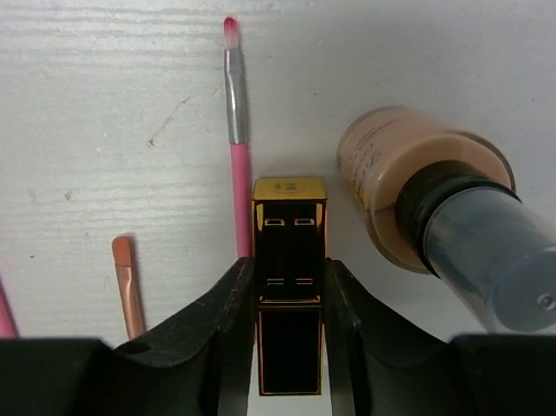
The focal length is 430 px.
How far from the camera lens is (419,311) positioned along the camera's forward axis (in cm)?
16.9

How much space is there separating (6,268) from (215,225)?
7.9 cm

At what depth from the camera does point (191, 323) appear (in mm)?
89

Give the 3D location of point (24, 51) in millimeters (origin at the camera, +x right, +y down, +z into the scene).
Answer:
(-79, -49, 135)

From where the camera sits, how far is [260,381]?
0.460 ft

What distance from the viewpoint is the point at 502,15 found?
0.134 m

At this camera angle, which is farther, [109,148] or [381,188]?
[109,148]

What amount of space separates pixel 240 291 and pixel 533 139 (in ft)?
0.376

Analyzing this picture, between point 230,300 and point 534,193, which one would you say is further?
point 534,193

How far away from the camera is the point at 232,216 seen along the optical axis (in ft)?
0.507

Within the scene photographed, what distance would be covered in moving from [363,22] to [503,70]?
0.164ft

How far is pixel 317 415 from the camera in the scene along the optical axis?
0.185 metres

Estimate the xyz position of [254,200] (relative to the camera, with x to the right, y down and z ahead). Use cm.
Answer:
(-0.7, -0.2, 13.0)

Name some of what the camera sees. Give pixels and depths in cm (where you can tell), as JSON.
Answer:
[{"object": "clear-capped bottle", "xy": [414, 182]}, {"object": "glossy black tube", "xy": [290, 276], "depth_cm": 13.4}]

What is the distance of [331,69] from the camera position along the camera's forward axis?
0.139 meters

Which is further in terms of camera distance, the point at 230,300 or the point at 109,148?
the point at 109,148

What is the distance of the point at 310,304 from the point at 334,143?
0.054 m

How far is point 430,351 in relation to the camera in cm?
7.1
